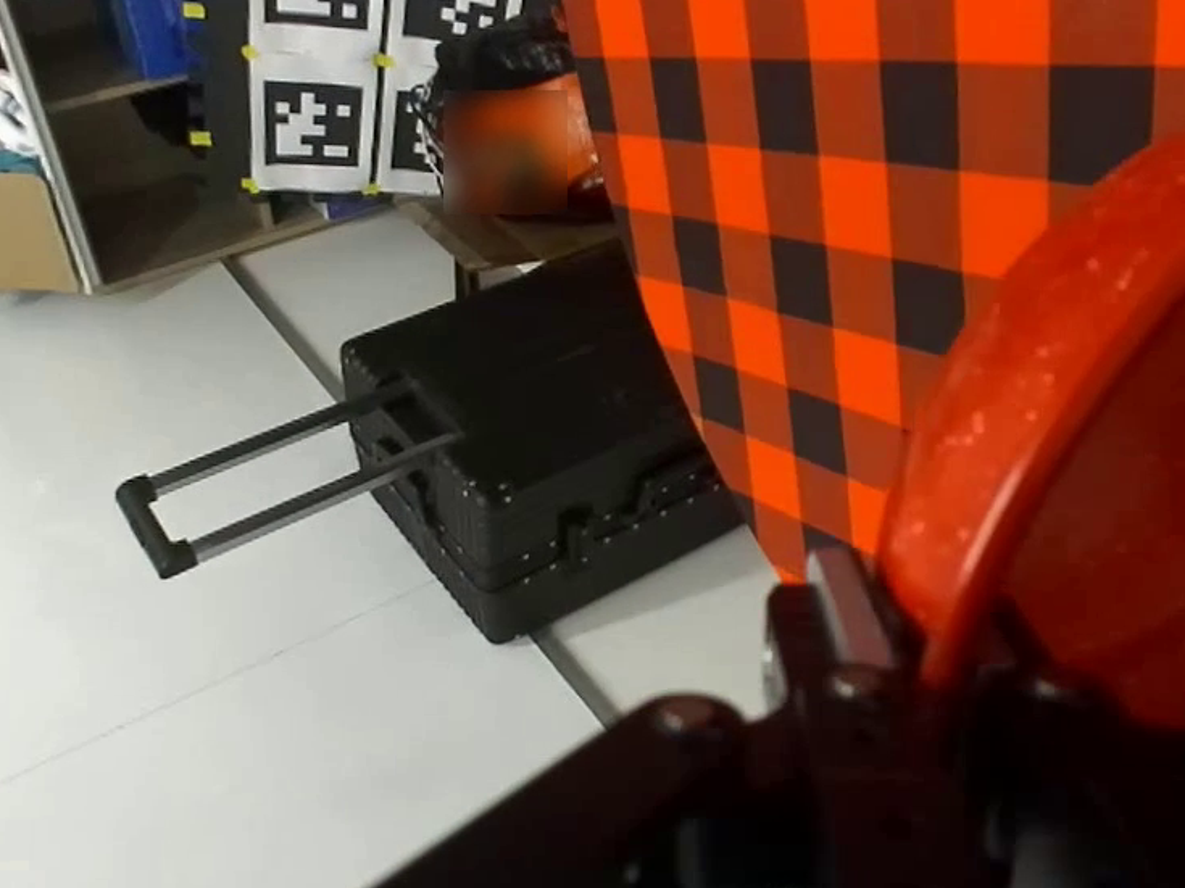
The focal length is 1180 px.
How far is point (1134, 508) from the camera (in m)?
0.212
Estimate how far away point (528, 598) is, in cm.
167.0
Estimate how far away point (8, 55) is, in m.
1.909
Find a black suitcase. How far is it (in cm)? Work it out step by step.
Pixel: (526, 448)
Edge pixels: (352, 339), (487, 638)
Size in the image = √((487 - 352)² + (638 - 339)²) = 328 px
Physical size ≈ 46.7 cm
Distance from the camera = focal length × physical size / size in the image = 1180 × 46.7 / 328 = 168.0 cm
